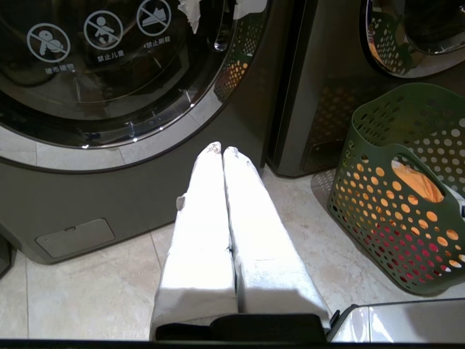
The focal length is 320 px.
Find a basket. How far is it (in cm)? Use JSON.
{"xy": [396, 213], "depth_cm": 60.6}
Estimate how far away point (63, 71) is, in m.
0.458
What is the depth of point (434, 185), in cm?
52.1
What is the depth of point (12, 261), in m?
0.797
